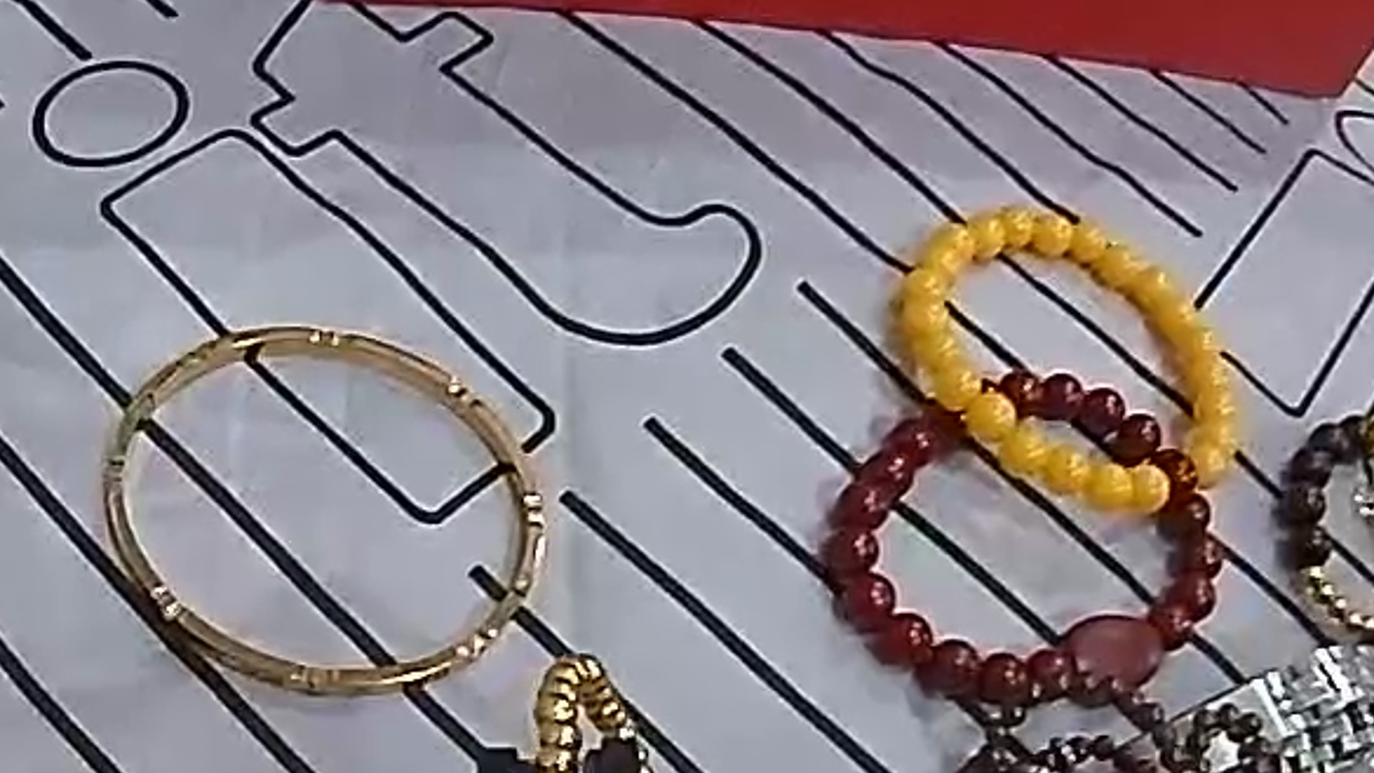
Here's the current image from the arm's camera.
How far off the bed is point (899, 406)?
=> Its height is 0 mm.
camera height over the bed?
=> The camera is at 177 mm.
